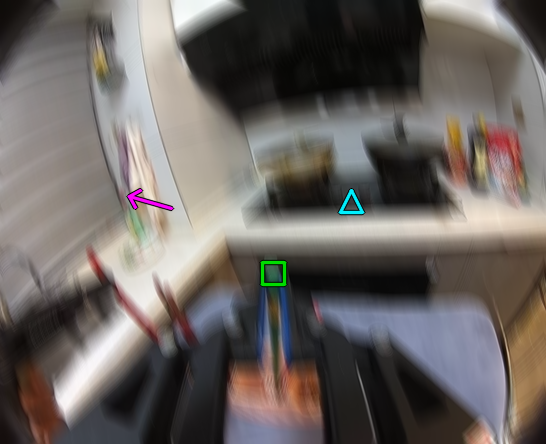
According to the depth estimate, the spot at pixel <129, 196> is 79.0 cm from the camera.
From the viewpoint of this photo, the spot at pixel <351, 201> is 67.9 cm away.
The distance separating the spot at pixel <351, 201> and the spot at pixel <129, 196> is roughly 92.8 cm.
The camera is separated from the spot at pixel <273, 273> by 10.9 cm.
